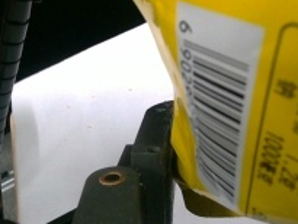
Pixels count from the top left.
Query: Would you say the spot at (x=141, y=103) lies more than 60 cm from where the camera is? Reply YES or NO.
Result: NO.
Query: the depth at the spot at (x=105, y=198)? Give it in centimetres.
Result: 7.0 cm.
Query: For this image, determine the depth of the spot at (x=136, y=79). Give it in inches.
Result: 12.8 in.
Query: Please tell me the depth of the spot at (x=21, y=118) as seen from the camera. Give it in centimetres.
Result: 34.4 cm.
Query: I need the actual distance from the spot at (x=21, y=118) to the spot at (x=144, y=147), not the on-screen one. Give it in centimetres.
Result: 28.4 cm.
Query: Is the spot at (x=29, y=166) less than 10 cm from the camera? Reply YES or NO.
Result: NO.
